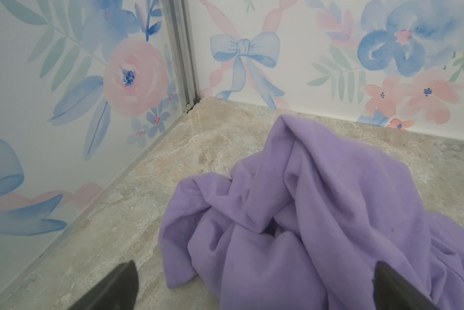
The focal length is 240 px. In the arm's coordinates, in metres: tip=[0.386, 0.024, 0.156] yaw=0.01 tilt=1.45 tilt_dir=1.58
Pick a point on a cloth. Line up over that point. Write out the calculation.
Cloth: at (284, 234)
Where the gripper would land: below the image
Error right in the image ~ 0.025 m
Error up in the image ~ 0.061 m
Image right, in the arm's axes = (cos(yaw), sin(yaw)) = (cos(0.01), sin(0.01)) = (1.000, 0.010)
Image up, in the arm's axes = (-sin(yaw), cos(yaw)) = (-0.010, 1.000)
Move = error right * image right + error up * image up = 0.025 * (1.000, 0.010) + 0.061 * (-0.010, 1.000) = (0.024, 0.061) m
New position = tip + move = (0.386, 0.024) + (0.024, 0.061) = (0.410, 0.085) m
Distance to move = sqrt(0.024**2 + 0.061**2) = 0.066 m
Lined up before moving (within 0.02 m)? 0.066 >= 0.02, so no
